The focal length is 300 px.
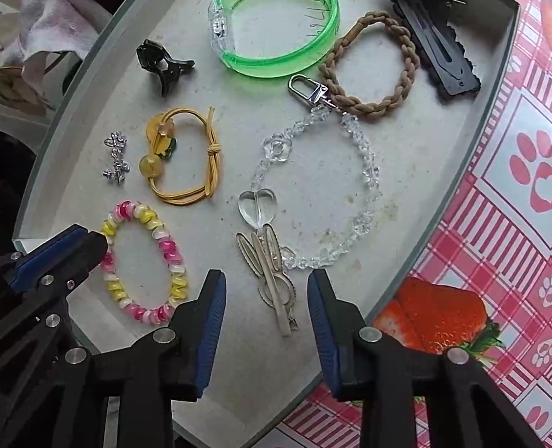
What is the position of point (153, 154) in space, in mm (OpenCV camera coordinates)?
(-67, -38, 152)

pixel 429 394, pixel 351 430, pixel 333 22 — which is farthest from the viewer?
pixel 351 430

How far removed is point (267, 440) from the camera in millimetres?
156

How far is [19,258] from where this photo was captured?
115mm

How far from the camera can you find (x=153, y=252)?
163mm

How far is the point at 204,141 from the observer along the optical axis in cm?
15.3

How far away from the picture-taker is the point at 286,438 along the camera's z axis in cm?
15.4

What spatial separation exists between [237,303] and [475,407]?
0.122 meters

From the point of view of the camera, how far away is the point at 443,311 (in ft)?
0.434

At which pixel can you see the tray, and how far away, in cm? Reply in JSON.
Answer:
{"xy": [443, 212], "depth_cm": 10.0}

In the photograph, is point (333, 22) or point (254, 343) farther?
point (254, 343)

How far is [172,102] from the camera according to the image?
0.522 feet

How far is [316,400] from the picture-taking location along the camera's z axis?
150 millimetres

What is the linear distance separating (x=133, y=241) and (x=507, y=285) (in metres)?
0.214

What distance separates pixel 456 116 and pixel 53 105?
66.3cm

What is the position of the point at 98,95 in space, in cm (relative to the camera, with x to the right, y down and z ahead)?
(-12.1, -8.7, 16.6)

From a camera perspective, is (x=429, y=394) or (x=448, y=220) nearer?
(x=429, y=394)
